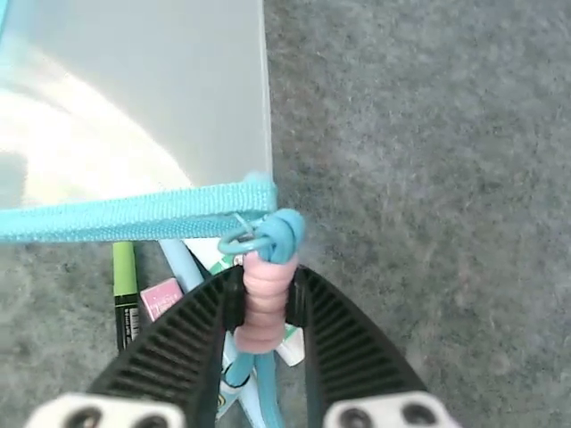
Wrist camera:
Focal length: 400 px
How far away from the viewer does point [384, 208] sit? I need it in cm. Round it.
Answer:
22 centimetres.
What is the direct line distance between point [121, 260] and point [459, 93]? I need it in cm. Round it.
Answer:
Straight line: 21 centimetres.
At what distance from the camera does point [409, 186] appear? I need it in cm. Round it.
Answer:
23 centimetres.
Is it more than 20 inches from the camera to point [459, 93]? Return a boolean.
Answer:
False
